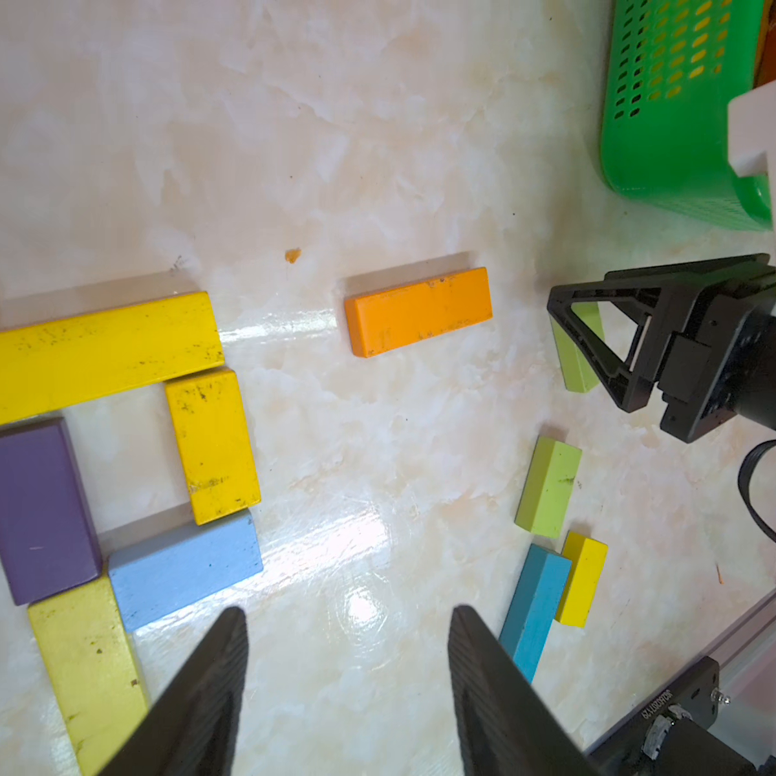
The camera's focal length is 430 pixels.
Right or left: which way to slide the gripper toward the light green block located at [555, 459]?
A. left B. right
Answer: B. right
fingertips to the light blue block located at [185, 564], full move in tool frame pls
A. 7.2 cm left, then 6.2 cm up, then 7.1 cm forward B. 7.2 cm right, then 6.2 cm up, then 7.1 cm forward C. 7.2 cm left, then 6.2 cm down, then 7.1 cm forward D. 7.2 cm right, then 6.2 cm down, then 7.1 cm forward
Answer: C. 7.2 cm left, then 6.2 cm down, then 7.1 cm forward
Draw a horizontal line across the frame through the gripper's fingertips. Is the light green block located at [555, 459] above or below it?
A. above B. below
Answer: A. above
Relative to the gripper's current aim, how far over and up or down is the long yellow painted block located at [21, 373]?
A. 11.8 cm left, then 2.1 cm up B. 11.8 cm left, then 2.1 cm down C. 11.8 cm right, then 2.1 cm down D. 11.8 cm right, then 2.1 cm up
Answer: A. 11.8 cm left, then 2.1 cm up
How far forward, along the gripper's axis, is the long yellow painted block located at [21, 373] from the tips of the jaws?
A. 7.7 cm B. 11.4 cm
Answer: A. 7.7 cm
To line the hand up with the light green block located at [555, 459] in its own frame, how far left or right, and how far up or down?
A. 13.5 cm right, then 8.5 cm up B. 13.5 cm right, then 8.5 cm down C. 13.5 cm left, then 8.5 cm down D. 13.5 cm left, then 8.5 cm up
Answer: B. 13.5 cm right, then 8.5 cm down
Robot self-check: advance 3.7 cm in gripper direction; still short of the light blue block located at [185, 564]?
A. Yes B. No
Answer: A. Yes
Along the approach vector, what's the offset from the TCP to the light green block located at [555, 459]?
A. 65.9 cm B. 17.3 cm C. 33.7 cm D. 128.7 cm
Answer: B. 17.3 cm
